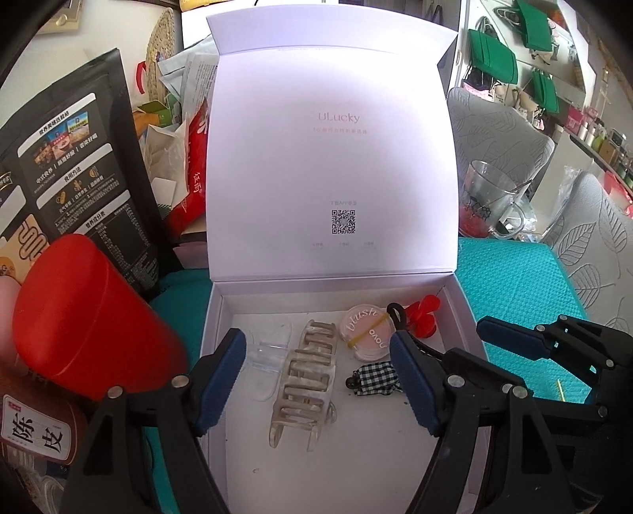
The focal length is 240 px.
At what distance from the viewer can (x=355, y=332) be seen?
0.683ft

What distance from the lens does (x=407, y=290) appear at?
0.702 ft

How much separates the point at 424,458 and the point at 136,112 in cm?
58.5

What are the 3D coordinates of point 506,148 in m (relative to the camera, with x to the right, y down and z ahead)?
(0.547, -0.339, 0.470)

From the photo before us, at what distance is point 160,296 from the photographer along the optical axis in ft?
0.770

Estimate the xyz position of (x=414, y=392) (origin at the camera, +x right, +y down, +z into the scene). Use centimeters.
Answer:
(3.6, 4.5, 7.4)

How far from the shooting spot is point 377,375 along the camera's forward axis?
175 mm

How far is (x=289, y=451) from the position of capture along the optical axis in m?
0.152

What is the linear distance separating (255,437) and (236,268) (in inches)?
5.55

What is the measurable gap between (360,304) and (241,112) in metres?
0.202

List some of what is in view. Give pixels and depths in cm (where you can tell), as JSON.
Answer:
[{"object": "red container", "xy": [91, 324]}, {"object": "gingham bow", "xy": [374, 378], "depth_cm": 17.4}, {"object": "white box", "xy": [212, 336], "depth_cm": 16.9}, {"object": "blush compact", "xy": [366, 332], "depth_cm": 20.8}, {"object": "black pouch", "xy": [79, 158]}]

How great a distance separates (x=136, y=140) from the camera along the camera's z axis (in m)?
0.146

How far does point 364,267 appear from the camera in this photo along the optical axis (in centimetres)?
19.3

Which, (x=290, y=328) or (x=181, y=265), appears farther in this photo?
(x=181, y=265)

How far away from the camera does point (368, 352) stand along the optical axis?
0.199 m

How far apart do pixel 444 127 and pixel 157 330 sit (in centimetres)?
30.1

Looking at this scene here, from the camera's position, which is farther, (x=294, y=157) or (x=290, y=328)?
(x=290, y=328)

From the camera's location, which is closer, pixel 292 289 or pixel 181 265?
pixel 292 289
